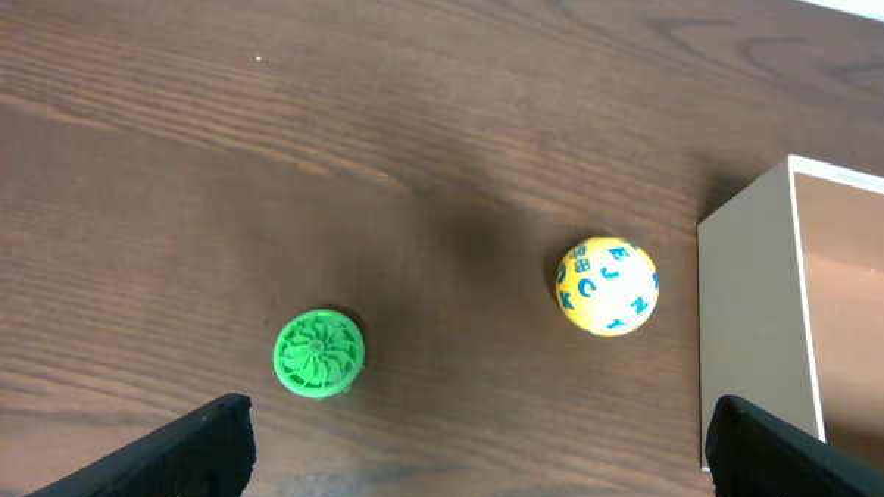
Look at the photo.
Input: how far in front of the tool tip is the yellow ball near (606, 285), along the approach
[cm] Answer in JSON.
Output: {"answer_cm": 17.9}
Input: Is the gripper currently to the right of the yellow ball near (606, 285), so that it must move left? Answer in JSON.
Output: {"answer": false}
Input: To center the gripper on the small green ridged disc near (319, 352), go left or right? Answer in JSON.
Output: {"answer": "left"}
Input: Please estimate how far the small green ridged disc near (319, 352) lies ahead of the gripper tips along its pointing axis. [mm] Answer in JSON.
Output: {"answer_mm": 154}
